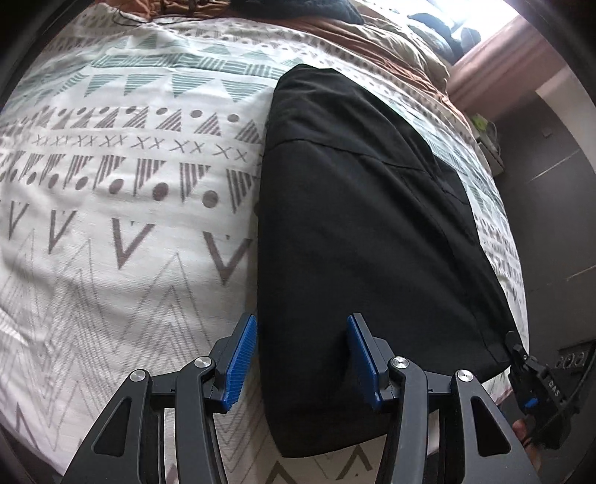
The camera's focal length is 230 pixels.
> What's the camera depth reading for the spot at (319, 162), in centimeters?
15.1 cm
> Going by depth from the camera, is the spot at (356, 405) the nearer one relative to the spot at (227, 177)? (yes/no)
yes
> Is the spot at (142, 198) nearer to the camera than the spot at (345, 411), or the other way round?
the spot at (345, 411)
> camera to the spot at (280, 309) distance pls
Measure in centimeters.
11.9 cm
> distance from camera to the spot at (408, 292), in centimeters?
13.9 cm
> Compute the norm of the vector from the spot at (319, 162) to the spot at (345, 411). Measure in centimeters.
15.8 cm
